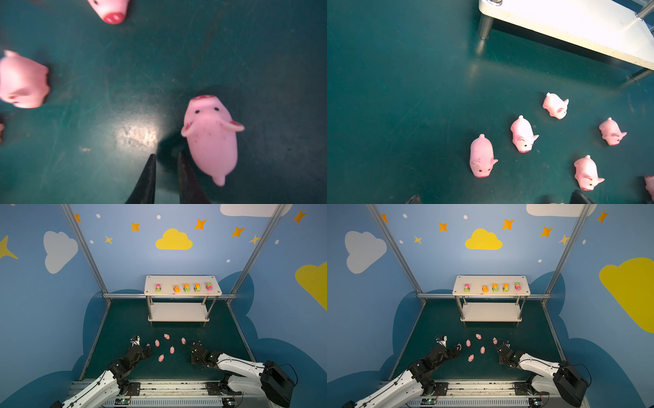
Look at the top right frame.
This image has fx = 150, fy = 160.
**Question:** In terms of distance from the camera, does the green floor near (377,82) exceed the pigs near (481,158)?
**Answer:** yes

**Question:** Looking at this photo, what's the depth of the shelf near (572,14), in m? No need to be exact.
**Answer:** 0.32 meters

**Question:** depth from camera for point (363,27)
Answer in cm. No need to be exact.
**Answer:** 23 centimeters

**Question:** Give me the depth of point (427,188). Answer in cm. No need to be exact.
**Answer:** 17 centimeters

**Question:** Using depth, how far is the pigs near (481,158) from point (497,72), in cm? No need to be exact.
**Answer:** 15 centimeters

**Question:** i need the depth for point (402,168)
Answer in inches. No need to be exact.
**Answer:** 7 inches

